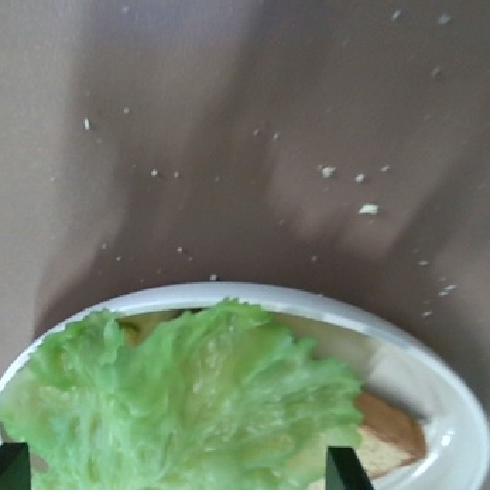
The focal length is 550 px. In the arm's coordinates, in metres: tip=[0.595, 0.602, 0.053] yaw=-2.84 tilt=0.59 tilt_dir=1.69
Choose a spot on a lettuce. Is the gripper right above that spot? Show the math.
Lettuce: pixel (205, 410)
Spot straight below the gripper: (186, 443)
Offset right in the picture ≈ 0.004 m
Offset up in the picture ≈ 0.006 m
Picture right, in the arm's axes = (cos(yaw), sin(yaw)) = (cos(-2.84), sin(-2.84)) = (-0.955, -0.297)
Picture up, in the arm's axes = (-sin(yaw), cos(yaw)) = (0.297, -0.955)
Move = offset right × picture right + offset up × picture up = 0.004 × (-0.955, -0.297) + 0.006 × (0.297, -0.955) = (-0.002, -0.007) m
New position = tip + move = (0.595, 0.602) + (-0.002, -0.007) = (0.593, 0.595) m
Distance to move = √((-0.002)² + (-0.007)²) = 0.007 m
Lined up (within 0.02 m)? 0.007 < 0.02, so yes
